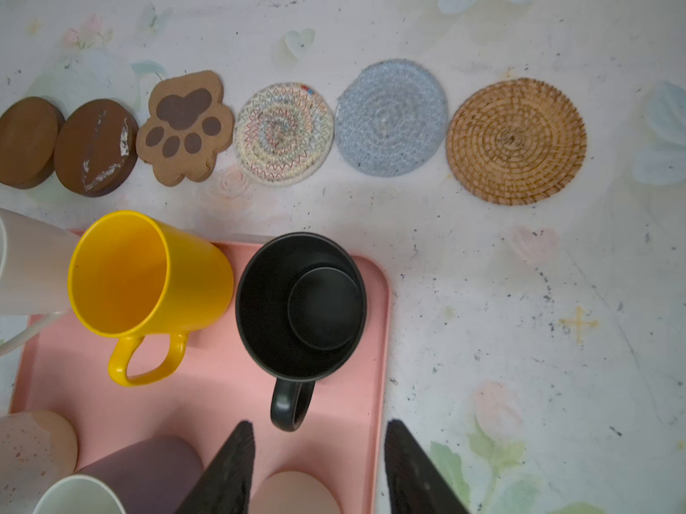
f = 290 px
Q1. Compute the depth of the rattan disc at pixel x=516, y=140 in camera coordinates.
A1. Roughly 26.8 centimeters from the viewpoint.

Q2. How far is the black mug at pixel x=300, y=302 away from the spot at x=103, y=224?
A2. About 15.8 centimeters, straight-line.

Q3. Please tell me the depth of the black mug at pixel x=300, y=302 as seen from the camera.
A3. 26.0 centimeters or so.

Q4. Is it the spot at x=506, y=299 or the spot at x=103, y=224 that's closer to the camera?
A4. Should be the spot at x=103, y=224.

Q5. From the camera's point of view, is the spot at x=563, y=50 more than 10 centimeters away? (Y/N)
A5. Y

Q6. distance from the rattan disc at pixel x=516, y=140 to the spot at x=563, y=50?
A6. Somewhere around 8.9 centimeters.

